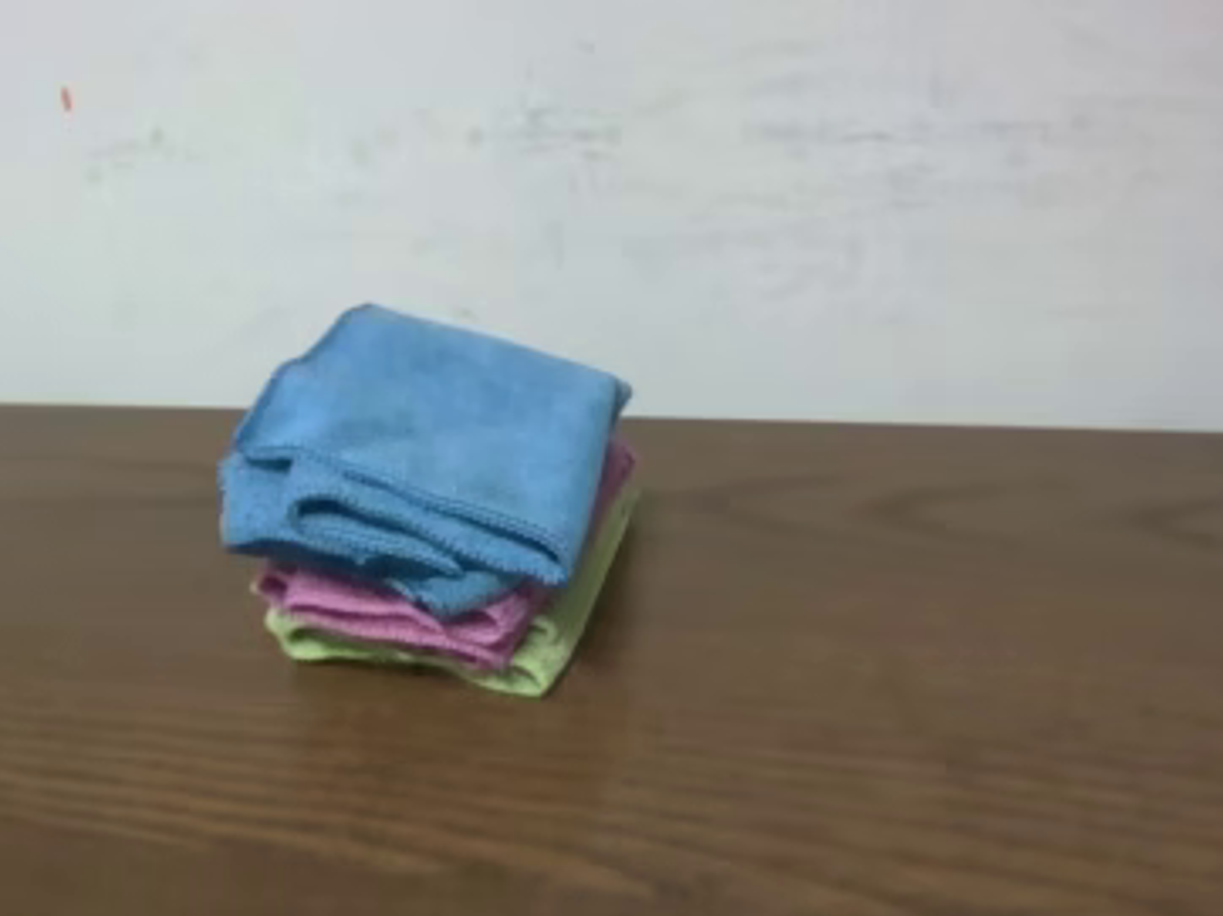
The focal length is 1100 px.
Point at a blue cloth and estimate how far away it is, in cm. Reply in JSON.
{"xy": [413, 468], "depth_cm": 37.7}
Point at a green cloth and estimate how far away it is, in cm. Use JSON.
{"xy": [555, 630], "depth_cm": 40.6}
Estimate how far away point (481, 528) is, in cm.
36.4
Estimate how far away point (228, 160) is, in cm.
64.0
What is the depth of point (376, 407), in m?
0.40
